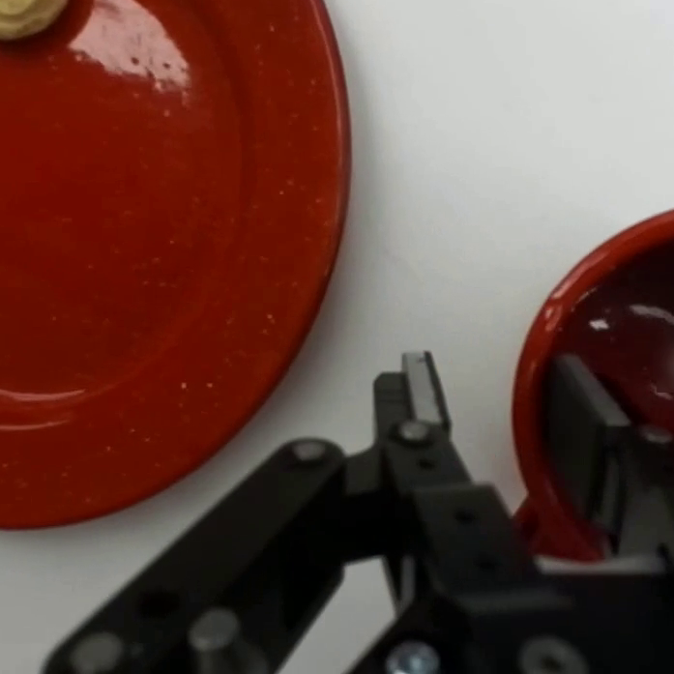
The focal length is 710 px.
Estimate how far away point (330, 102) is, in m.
0.231
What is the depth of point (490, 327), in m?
0.246
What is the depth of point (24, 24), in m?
0.256
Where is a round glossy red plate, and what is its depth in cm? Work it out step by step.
Location: (18, 356)
Endpoints: (43, 35), (43, 525)
Span in the image = 525 - 35 = 490 px
True span ≈ 18.1 cm
Distance from the camera = focal length * true span / span in the image = 710 * 18.1 / 490 = 26.2 cm
